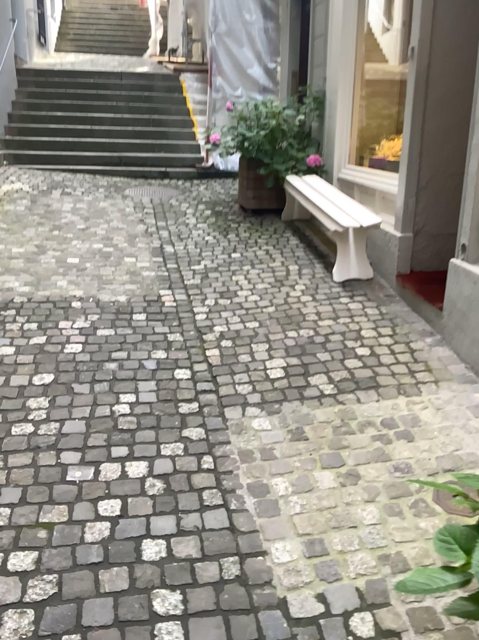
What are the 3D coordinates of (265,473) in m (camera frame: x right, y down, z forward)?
(0.10, 0.61, 2.40)

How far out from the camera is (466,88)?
3.75m

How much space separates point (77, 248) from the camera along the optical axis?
4.90 metres

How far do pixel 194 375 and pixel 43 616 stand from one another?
1.51 m

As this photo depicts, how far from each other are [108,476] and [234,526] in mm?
537

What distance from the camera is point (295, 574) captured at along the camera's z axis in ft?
6.35

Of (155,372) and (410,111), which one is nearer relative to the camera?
(155,372)

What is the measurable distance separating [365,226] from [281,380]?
1.78 meters

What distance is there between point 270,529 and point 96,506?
624 mm

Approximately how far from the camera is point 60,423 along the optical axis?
262 cm

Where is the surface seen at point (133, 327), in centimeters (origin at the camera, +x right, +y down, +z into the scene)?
(-64, 4, 358)

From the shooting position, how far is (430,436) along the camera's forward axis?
2.55 meters

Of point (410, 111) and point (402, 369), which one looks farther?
point (410, 111)

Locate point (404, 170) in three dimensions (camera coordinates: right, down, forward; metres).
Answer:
(1.12, -1.01, 3.97)

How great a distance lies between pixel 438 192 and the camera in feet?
12.7

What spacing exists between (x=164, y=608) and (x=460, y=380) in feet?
6.09

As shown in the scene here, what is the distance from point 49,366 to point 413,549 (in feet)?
6.42

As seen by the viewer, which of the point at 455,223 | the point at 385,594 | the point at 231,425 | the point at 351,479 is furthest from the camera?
the point at 455,223

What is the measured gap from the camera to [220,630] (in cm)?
173

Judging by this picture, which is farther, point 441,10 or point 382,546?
point 441,10

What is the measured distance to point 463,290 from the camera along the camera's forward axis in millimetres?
3059

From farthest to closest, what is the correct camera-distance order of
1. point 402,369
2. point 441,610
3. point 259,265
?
point 259,265
point 402,369
point 441,610

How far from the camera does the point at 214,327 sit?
142 inches
